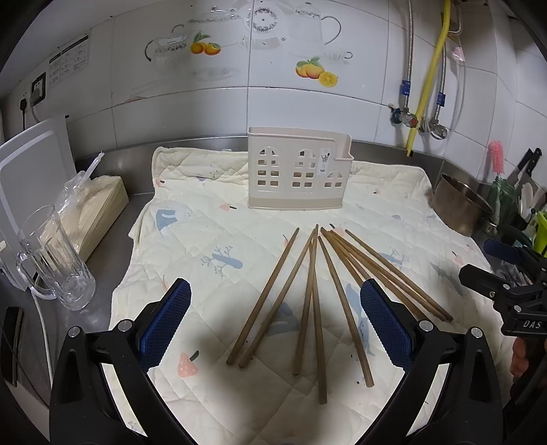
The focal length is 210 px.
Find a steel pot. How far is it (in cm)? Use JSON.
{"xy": [453, 201], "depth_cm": 36.1}
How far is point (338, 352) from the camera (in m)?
0.184
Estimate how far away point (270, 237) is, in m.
0.334
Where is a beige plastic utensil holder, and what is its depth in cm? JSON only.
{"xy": [299, 169], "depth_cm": 35.4}
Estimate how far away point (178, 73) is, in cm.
32.8
